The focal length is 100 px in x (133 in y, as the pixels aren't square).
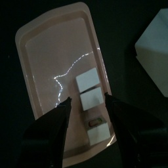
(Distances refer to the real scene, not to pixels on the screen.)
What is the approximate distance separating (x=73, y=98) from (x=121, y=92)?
3.65 inches

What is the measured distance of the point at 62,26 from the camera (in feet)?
0.636

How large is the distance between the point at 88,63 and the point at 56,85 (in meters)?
0.068

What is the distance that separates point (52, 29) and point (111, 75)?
0.131m

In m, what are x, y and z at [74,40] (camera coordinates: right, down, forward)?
(-0.019, -0.063, 0.194)

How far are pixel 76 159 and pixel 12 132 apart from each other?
128 millimetres

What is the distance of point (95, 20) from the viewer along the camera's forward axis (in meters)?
0.199

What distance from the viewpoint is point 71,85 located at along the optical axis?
194 mm

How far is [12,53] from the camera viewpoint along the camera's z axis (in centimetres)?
19.6

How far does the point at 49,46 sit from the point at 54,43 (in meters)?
0.011

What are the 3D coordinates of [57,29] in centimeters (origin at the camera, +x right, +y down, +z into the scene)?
(-5.0, -7.9, 19.4)

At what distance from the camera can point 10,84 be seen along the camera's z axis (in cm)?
19.6

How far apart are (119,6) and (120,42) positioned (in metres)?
0.054

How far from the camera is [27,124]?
196 mm

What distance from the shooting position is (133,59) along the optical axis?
0.200 meters

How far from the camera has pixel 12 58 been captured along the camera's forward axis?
0.196m

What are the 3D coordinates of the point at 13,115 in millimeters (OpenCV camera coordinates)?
(-136, 45, 196)

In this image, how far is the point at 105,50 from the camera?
199mm
